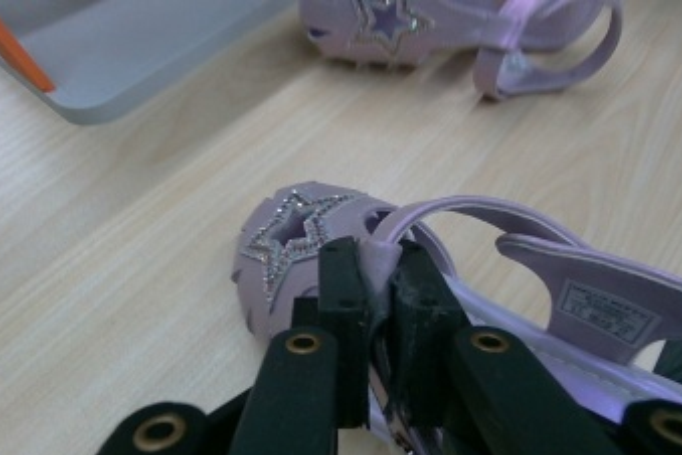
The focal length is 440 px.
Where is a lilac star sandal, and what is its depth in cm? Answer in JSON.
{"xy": [389, 33], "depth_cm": 23.1}
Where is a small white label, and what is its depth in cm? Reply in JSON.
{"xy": [590, 305], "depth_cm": 13.8}
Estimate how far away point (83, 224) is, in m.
0.207
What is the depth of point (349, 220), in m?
0.160
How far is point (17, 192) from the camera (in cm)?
21.5
